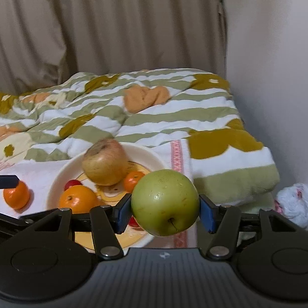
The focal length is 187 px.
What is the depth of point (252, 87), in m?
0.831
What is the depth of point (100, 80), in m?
1.091
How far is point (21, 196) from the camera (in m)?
0.251
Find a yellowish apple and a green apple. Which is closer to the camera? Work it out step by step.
Yellowish apple: at (105, 164), depth ≈ 24.7 cm
Green apple: at (165, 202), depth ≈ 11.3 cm
Comparison: 11.3 < 24.7
Answer: green apple
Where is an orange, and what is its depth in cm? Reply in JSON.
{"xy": [77, 199], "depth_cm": 21.6}
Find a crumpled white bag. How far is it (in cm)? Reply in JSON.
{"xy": [295, 203], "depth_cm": 48.6}
